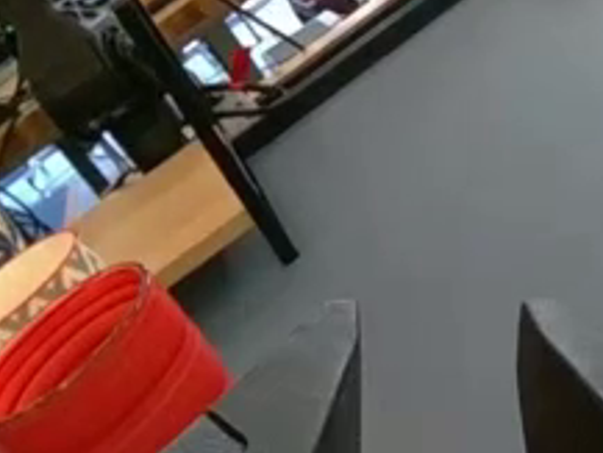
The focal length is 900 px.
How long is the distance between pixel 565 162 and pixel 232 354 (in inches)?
7.10

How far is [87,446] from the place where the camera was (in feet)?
1.09

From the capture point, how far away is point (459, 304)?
1.212ft

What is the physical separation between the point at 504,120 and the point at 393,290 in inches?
4.73

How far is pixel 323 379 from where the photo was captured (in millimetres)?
82

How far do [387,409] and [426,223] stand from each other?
0.368 ft

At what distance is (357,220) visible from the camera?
18.54 inches

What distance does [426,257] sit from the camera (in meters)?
0.41

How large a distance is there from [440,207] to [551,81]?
0.320ft

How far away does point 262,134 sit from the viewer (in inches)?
26.64

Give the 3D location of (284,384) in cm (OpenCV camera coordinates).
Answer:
(-0.1, 1.4, 8.1)

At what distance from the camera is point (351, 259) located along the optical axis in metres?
0.44

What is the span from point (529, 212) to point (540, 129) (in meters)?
0.06

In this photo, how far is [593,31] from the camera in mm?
484

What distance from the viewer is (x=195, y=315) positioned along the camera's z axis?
491 millimetres

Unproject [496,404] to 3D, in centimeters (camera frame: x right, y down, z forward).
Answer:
(6.9, 6.3, 31.6)

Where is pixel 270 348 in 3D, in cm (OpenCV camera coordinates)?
(-1.3, 5.6, 42.3)
